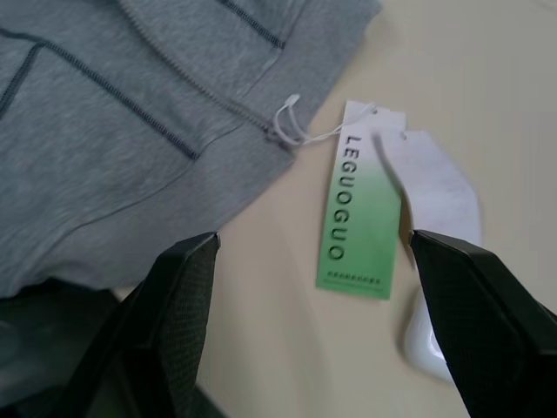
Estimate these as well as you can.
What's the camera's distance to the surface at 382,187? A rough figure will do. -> 21 cm from the camera.
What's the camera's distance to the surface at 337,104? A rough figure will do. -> 23 cm from the camera.
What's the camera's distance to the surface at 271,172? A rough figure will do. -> 21 cm from the camera.
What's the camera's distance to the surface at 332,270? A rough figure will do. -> 20 cm from the camera.
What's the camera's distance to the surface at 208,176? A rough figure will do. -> 21 cm from the camera.
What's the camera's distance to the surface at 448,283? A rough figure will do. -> 8 cm from the camera.
